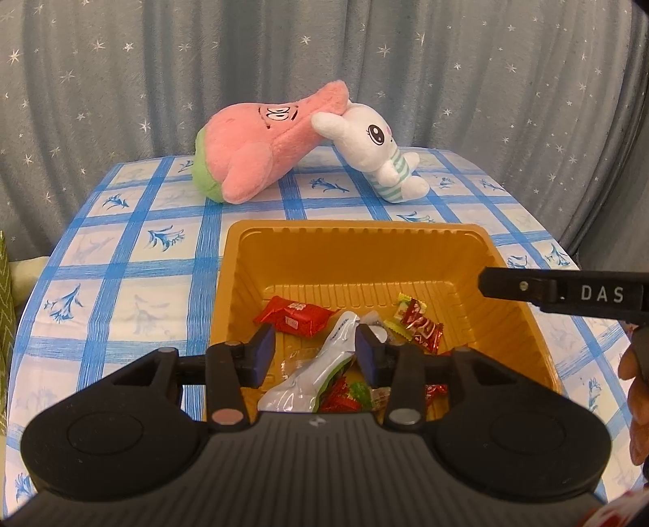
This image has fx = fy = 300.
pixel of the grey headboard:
grey headboard not found
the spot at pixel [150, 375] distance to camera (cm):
7.9
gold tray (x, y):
[466, 260]
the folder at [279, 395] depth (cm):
no folder in view
